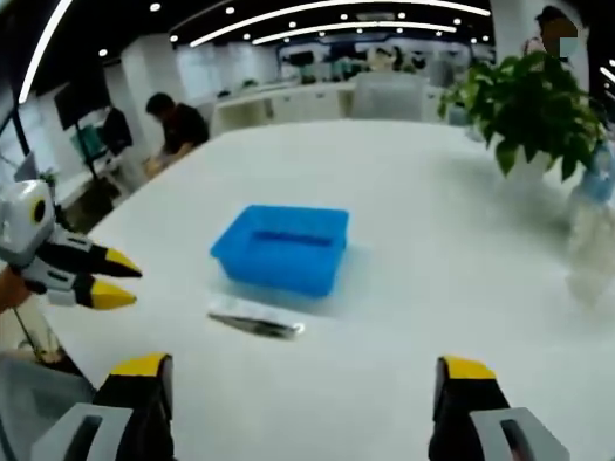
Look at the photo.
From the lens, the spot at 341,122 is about 97.7 cm away.
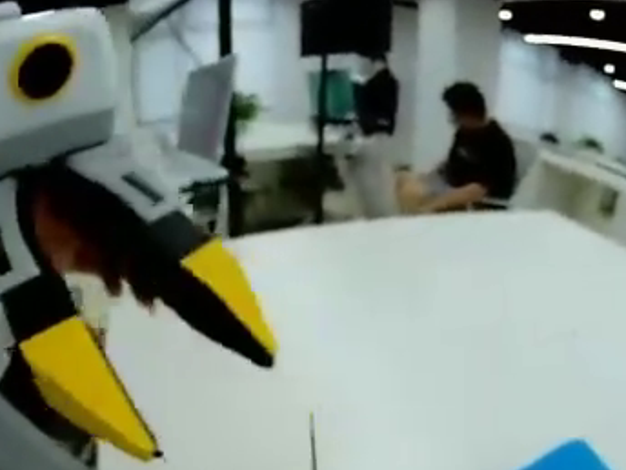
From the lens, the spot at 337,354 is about 41.4 cm away.
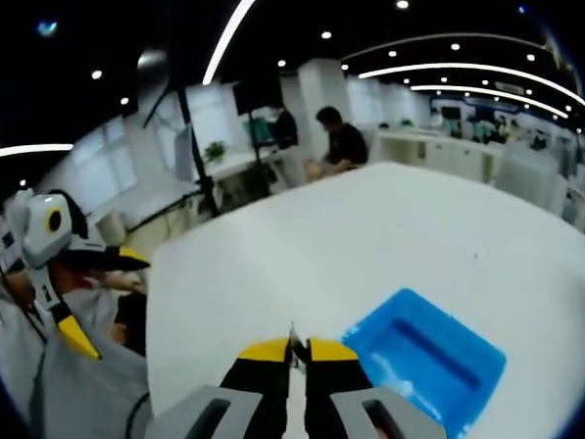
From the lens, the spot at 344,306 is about 28.3 cm away.
